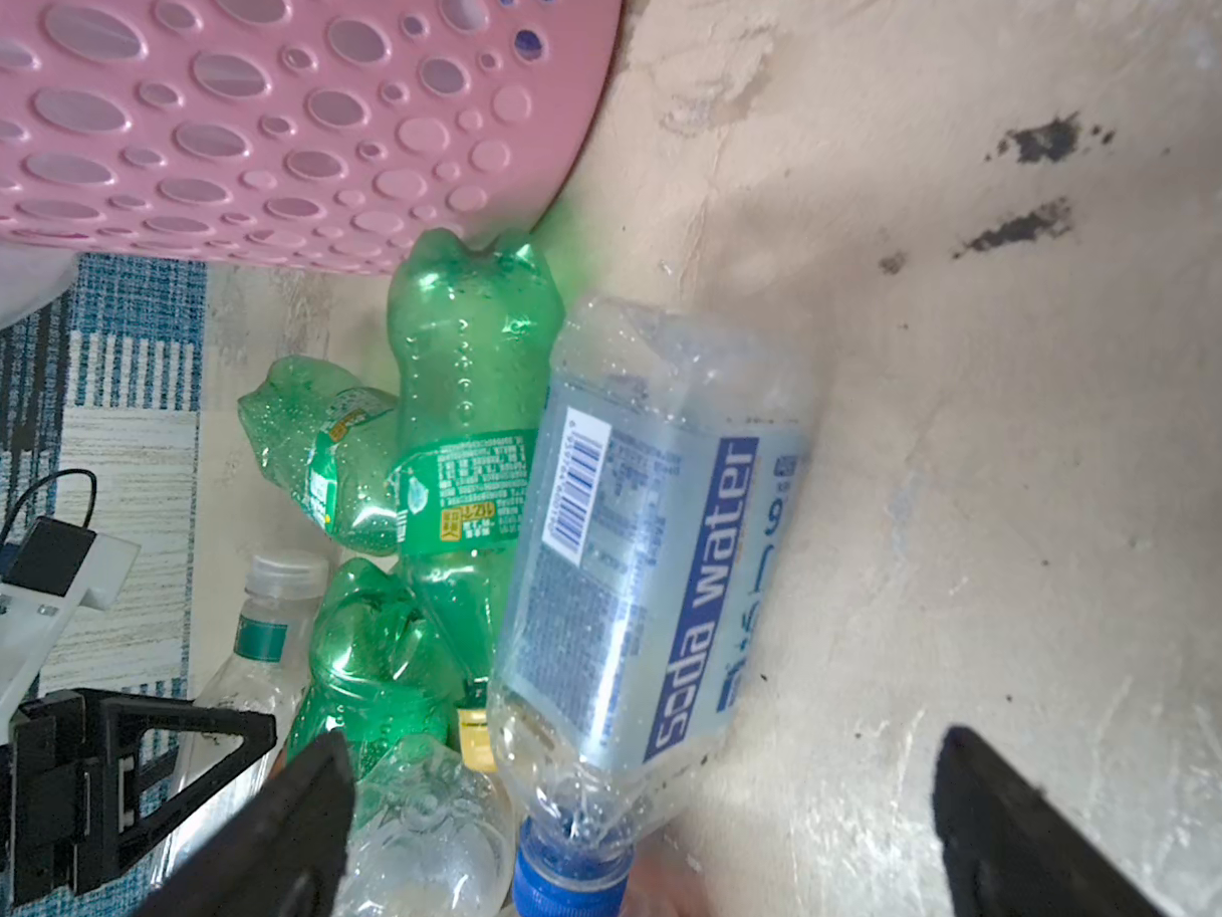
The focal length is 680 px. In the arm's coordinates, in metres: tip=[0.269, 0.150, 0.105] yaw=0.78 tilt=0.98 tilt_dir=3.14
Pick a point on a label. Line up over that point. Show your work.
Label: at (462, 479)
Where the gripper would land: (919, 654)
Error right in the image ≈ -0.113 m
Error up in the image ≈ 0.040 m
Image right, in the arm's axes = (cos(yaw), sin(yaw)) = (cos(0.78), sin(0.78)) = (0.711, 0.703)
Image up, in the arm's axes = (-sin(yaw), cos(yaw)) = (-0.703, 0.711)
Move = error right × image right + error up × image up = -0.113 × (0.711, 0.703) + 0.040 × (-0.703, 0.711) = (-0.108, -0.051) m
Target = tip + move = (0.269, 0.150) + (-0.108, -0.051) = (0.161, 0.099) m
Length of the move = √((-0.108)² + (-0.051)²) = 0.119 m
Lined up before the move (within 0.02 m)? 0.119 ≥ 0.02, so no
